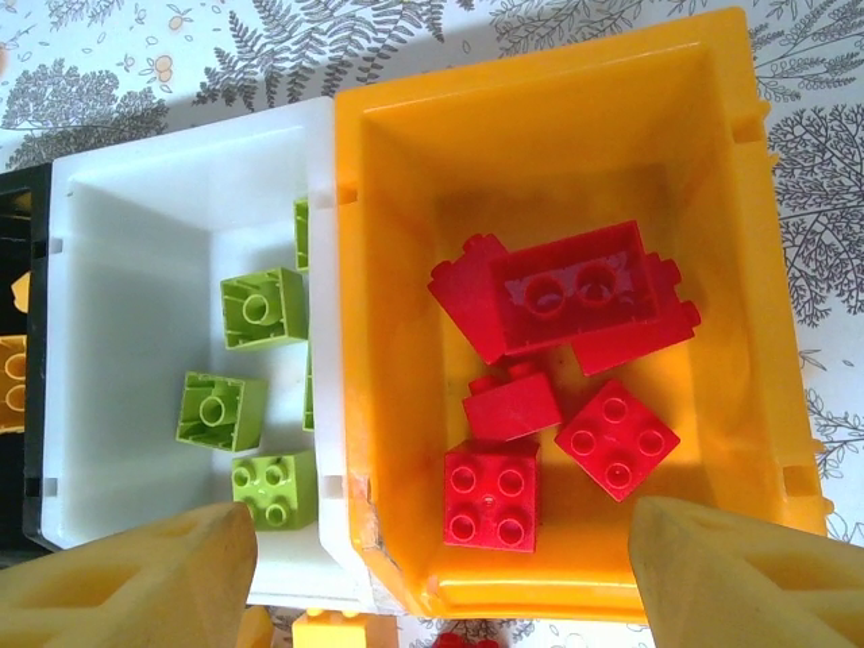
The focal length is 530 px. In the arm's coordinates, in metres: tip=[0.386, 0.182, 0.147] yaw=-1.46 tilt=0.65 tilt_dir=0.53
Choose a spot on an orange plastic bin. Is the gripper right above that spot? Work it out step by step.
Orange plastic bin: pixel (756, 270)
Going straight down, the gripper lands at: (519, 464)
Error right in the picture ~ 0.067 m
Error up in the picture ~ 0.052 m
Picture right, in the arm's axes = (cos(yaw), sin(yaw)) = (cos(-1.46), sin(-1.46)) = (0.111, -0.994)
Picture up, in the arm's axes = (-sin(yaw), cos(yaw)) = (0.994, 0.111)
Move = error right * picture right + error up * picture up = 0.067 * (0.111, -0.994) + 0.052 * (0.994, 0.111) = (0.059, -0.061) m
Goal = tip + move = (0.386, 0.182) + (0.059, -0.061) = (0.445, 0.121) m
Distance to move = sqrt(0.059**2 + (-0.061)**2) = 0.085 m
Lined up (within 0.02 m)? 0.085 >= 0.02, so no
